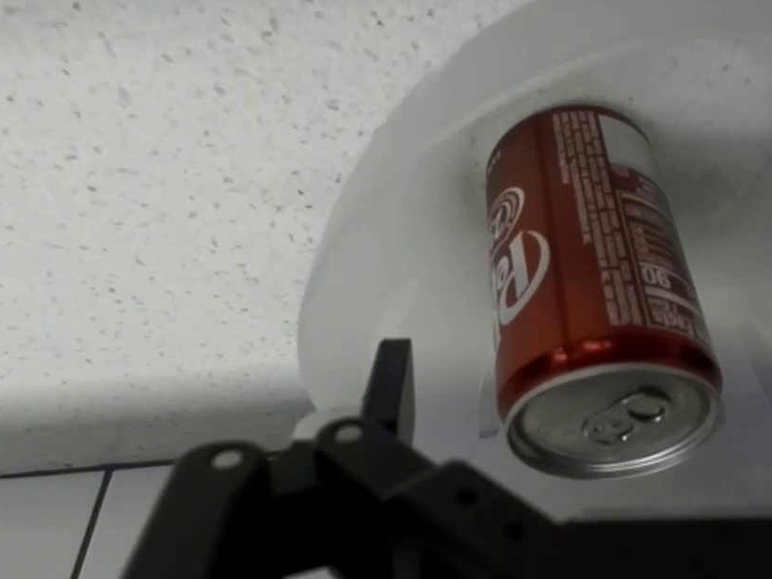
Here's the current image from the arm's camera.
Question: The dark red-brown dr pepper can — how wide is it in reality?
(A) 2.5 cm (B) 1.2 cm (C) 5.2 cm (D) 0.6 cm
Answer: (C)

Question: I need the length of the dark red-brown dr pepper can.
(A) 3.0 cm (B) 1.5 cm (C) 11.3 cm (D) 5.8 cm
Answer: (C)

